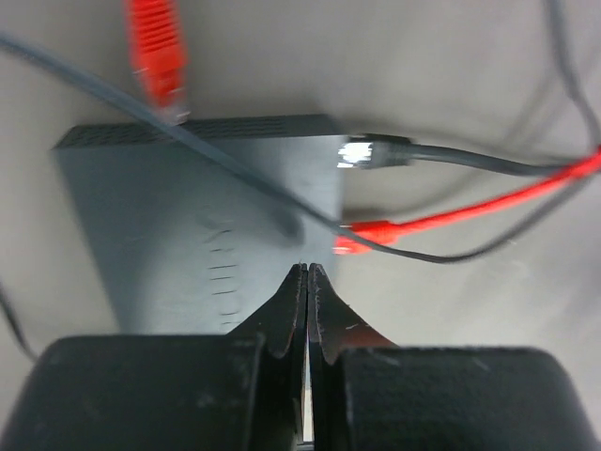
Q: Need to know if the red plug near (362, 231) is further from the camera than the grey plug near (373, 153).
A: Yes.
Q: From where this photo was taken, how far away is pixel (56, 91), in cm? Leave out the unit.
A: 12.9
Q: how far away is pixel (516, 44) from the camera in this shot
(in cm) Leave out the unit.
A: 15.3
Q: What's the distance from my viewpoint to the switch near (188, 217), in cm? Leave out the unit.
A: 13.9
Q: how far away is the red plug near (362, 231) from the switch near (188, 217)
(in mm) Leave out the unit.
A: 82
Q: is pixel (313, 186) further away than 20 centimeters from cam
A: No.
